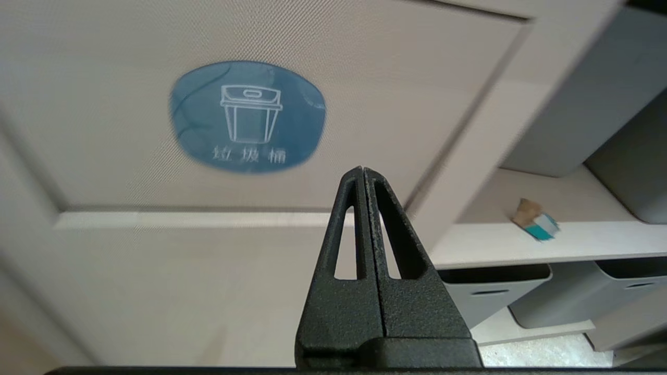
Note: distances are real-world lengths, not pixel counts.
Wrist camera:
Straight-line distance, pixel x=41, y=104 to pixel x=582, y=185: 0.817 meters.
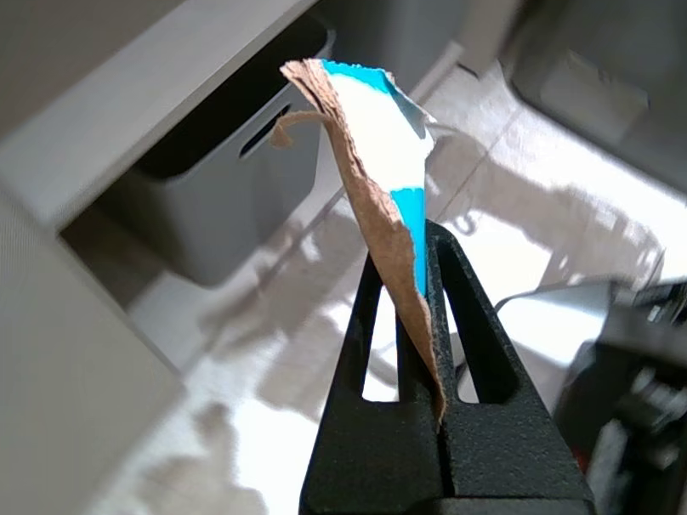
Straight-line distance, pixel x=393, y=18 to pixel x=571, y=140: 0.480 meters.
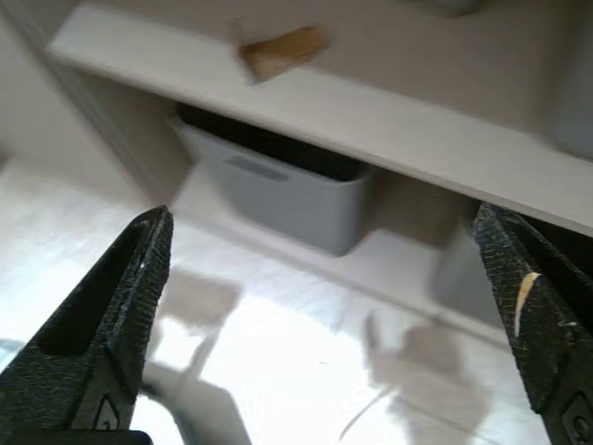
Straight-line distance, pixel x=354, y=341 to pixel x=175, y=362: 0.308 meters.
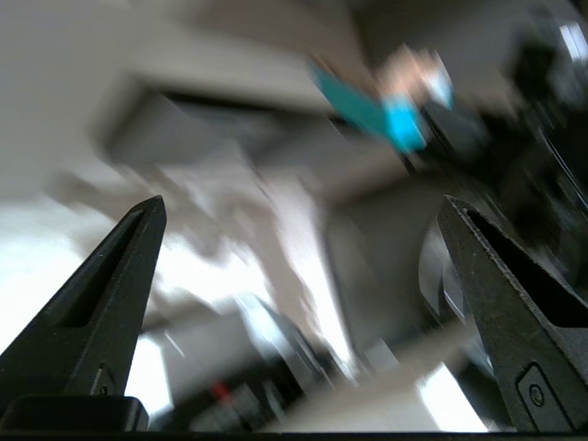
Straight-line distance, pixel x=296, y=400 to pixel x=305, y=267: 0.488 meters.
